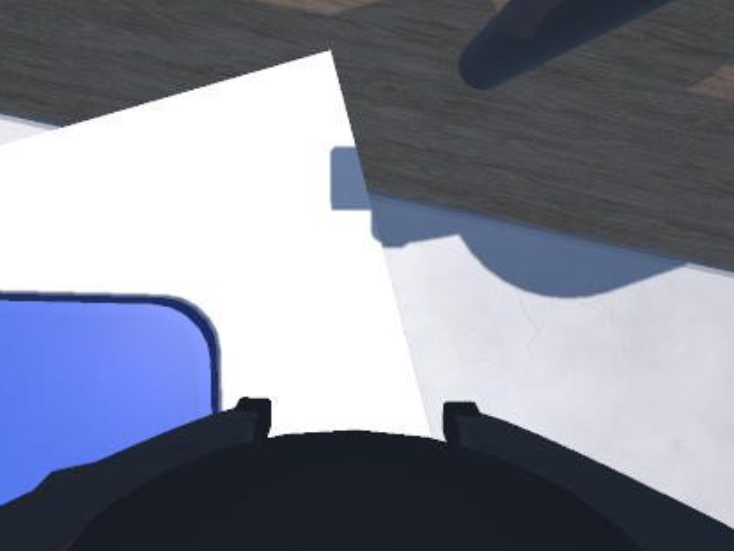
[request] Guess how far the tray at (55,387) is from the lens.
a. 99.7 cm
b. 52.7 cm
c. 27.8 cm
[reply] c
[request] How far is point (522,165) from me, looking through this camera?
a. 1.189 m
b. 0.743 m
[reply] a
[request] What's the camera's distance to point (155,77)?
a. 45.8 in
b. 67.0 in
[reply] a
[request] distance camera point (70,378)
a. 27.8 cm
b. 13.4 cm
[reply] a
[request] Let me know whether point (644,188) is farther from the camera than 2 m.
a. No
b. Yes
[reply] a
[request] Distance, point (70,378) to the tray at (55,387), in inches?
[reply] 0.3 in
